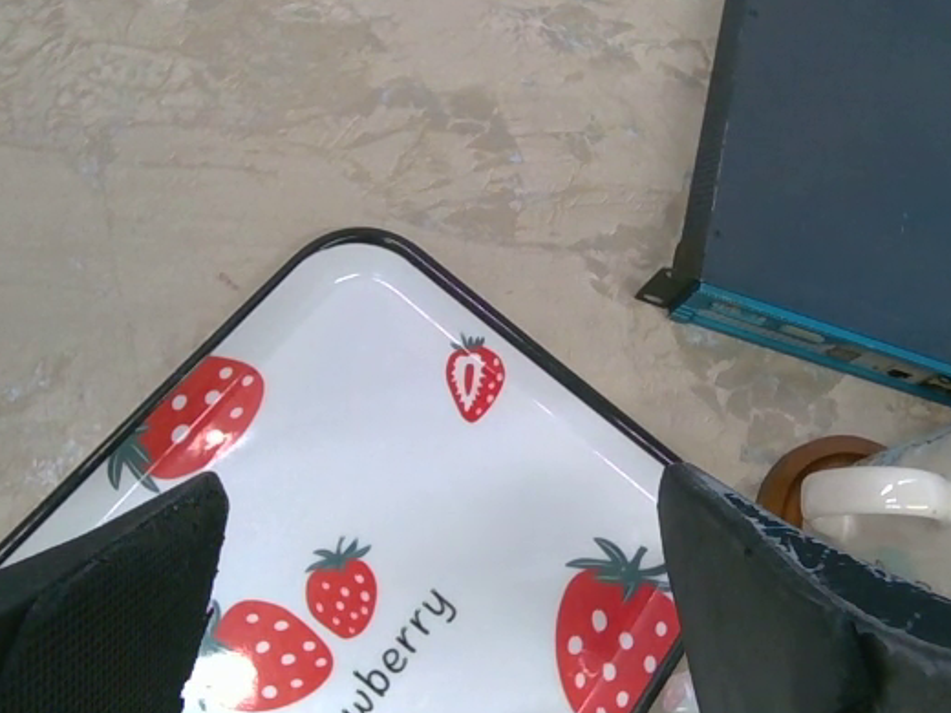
Seen from the camera, the strawberry tray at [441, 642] lies at a depth of 36 cm.
To center on the strawberry tray, the arm must translate left.
